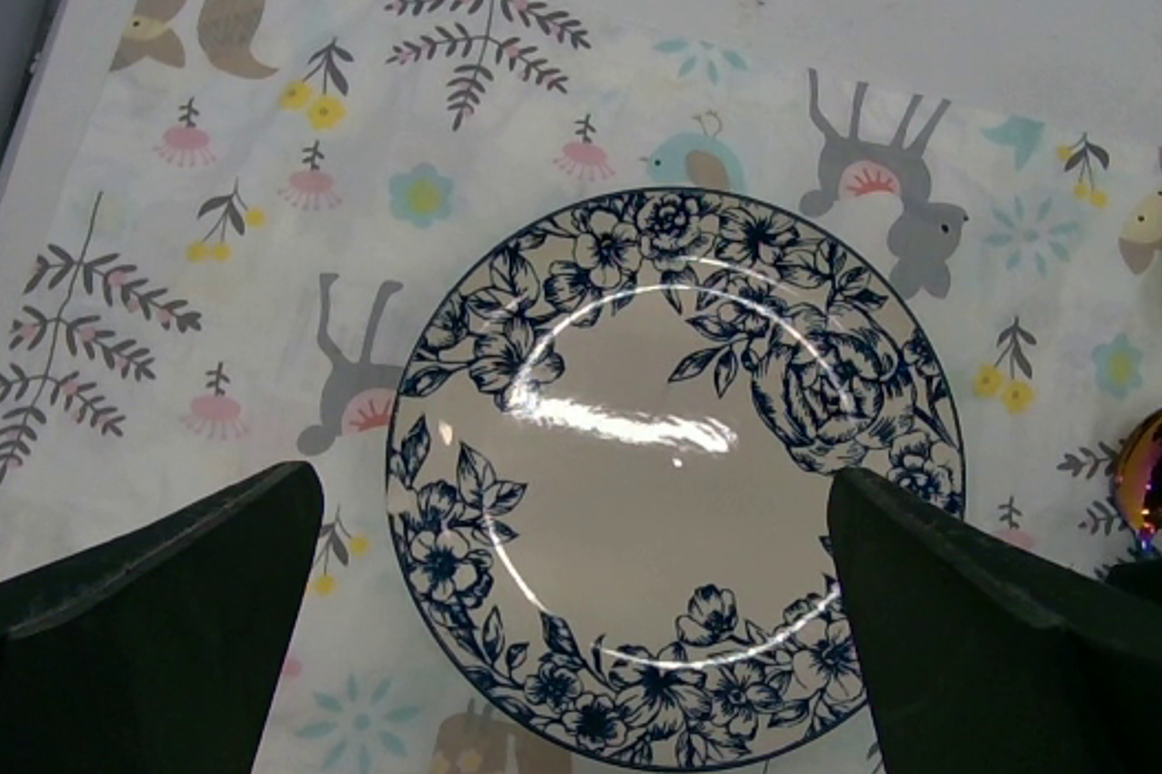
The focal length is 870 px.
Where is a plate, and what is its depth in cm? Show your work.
Position in the image: (638, 393)
Edges: (538, 730), (794, 217)
Size in the image = sqrt((794 - 538)**2 + (730 - 217)**2) = 573 px
Actual size ~ 21.2 cm
Distance = focal length * actual size / size in the image = 870 * 21.2 / 573 = 32.2 cm
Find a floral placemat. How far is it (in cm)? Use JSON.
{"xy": [329, 117], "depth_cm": 35.2}
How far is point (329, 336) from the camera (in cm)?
33.6
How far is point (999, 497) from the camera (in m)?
0.342
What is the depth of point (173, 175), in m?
0.345
